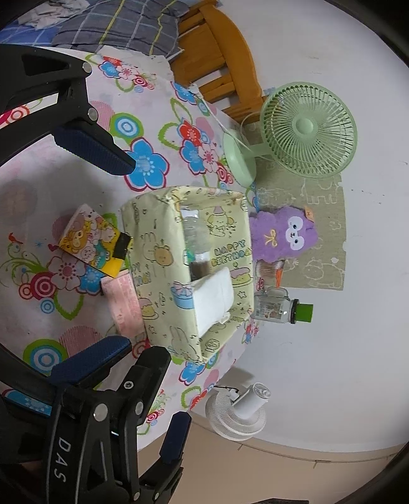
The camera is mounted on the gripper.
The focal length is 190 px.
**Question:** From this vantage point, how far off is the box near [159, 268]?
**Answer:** around 186 mm

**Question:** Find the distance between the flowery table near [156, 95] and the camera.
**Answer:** around 256 mm

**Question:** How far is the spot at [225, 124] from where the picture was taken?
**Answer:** around 440 mm

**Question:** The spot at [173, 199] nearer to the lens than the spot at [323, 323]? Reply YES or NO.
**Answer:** YES

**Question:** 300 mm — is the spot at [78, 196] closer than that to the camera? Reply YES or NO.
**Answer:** YES

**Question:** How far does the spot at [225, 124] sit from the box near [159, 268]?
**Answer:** around 465 mm

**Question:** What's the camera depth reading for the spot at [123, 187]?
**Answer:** around 229 mm

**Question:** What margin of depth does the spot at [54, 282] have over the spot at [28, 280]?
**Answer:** around 22 mm

